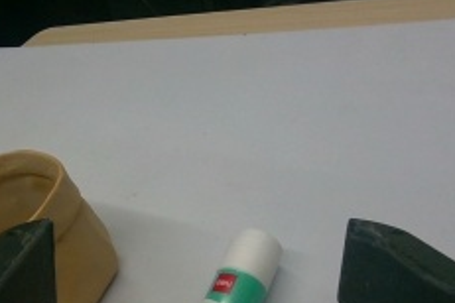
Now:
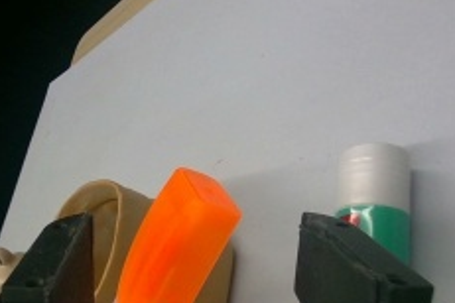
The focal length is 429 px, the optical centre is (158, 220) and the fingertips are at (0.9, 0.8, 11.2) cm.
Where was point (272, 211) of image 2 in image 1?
[164, 254]
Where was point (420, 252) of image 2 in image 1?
out of view
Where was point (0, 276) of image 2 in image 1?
out of view
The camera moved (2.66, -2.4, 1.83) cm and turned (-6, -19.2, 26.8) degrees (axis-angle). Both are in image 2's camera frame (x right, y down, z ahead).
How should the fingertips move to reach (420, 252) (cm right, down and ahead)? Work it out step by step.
In image 1: out of view, so can't triangulate
Depth ≈ 15.5 cm
Right of the camera = (x - centre x) * depth / focal length = (420 - 158) * 15.5 / 429 = 9.5 cm
Down from the camera = (y - centre y) * depth / focal length = (252 - 220) * 15.5 / 429 = 1.2 cm
From the fingertips = (right, down, depth) - fingertips = (9.5, 1.2, 15.5) - (0.9, 0.8, 11.2) = (8.6, 0.4, 4.3) cm
Between the fingers? no
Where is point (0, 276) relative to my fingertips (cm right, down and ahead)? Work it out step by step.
In image 1: out of view, so can't triangulate
Depth ≈ 19.7 cm
Right of the camera = (x - centre x) * depth / focal length = (0 - 158) * 19.7 / 429 = -7.3 cm
Down from the camera = (y - centre y) * depth / focal length = (276 - 220) * 19.7 / 429 = 2.6 cm
From the fingertips = (right, down, depth) - fingertips = (-7.3, 2.6, 19.7) - (0.9, 0.8, 11.2) = (-8.2, 1.8, 8.5) cm
Between the fingers? no
